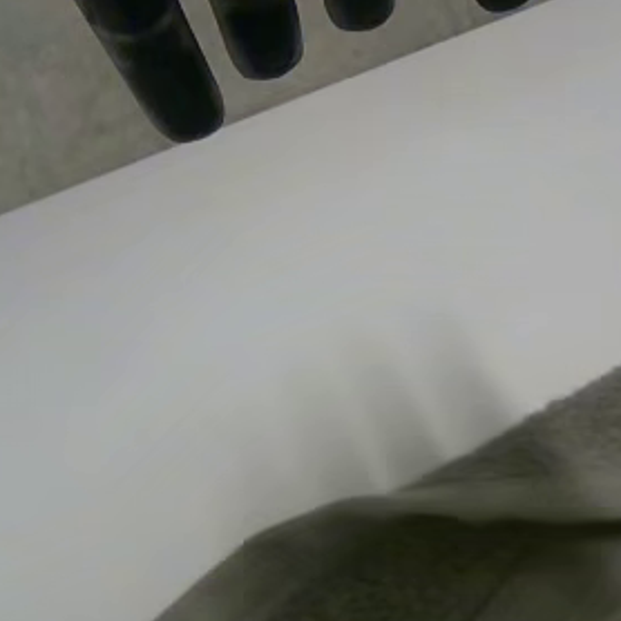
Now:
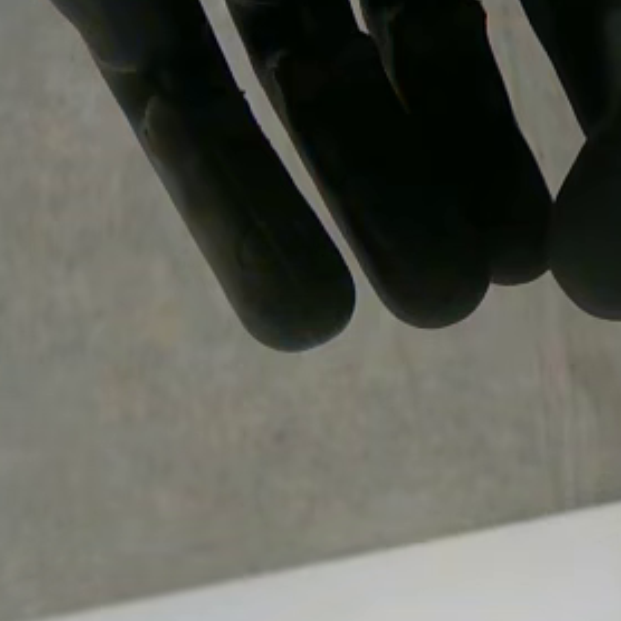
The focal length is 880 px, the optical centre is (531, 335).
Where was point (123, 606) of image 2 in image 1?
[42, 202]
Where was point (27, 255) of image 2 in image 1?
out of view
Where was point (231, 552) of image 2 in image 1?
[133, 131]
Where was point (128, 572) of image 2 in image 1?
[34, 168]
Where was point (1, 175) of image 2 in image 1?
out of view
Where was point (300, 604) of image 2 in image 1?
[217, 157]
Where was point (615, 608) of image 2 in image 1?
[524, 87]
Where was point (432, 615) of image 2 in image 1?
[348, 133]
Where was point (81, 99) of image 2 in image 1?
out of view
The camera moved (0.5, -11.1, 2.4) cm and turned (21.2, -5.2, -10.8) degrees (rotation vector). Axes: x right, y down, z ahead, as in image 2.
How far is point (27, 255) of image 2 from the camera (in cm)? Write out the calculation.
Match in image 1: out of view, so can't triangulate
Estimated depth ≈ 56.8 cm
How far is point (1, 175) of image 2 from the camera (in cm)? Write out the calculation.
Match in image 1: out of view, so can't triangulate
Estimated depth ≈ 55.5 cm
